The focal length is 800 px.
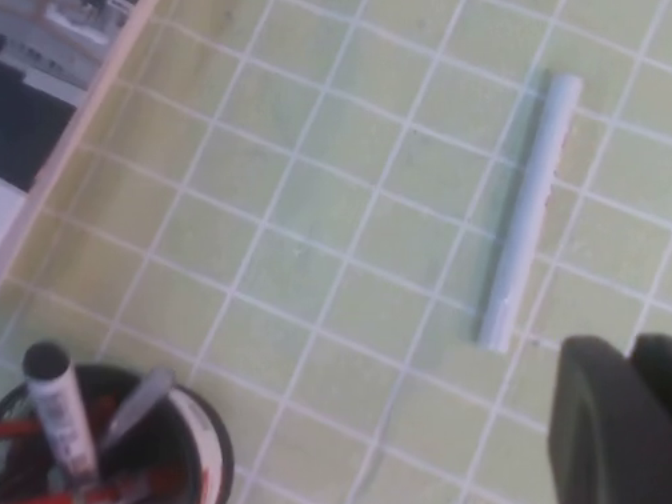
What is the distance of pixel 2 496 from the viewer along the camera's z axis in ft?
1.006

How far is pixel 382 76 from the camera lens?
0.425 m

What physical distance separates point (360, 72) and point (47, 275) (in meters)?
0.195

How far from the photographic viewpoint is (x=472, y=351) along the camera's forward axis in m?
0.401

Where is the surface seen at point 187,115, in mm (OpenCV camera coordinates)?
(-79, -73, 425)

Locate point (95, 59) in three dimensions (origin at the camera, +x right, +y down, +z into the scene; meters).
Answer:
(-0.121, -0.097, 0.400)

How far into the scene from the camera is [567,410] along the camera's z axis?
0.106 meters

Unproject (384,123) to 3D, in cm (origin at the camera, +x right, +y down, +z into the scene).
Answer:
(2.5, -6.7, 42.1)

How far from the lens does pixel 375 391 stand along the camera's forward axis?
399mm

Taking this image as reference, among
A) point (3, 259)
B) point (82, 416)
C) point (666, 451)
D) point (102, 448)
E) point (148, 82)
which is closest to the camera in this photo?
point (666, 451)

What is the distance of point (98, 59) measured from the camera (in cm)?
40.0

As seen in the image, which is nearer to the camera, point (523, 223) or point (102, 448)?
point (102, 448)

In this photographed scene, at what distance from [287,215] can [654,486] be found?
0.348m

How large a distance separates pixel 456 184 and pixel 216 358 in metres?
0.151

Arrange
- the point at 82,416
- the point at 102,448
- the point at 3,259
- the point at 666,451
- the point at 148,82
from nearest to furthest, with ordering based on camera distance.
the point at 666,451
the point at 82,416
the point at 102,448
the point at 3,259
the point at 148,82

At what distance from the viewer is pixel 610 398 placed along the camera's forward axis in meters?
0.092

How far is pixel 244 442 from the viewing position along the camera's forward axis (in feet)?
1.301

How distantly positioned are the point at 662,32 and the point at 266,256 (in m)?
0.234

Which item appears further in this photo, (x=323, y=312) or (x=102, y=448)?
(x=323, y=312)

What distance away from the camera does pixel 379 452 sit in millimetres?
394

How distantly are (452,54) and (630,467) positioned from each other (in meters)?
0.372

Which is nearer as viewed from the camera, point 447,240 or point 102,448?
point 102,448

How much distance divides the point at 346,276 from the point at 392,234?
0.032 metres
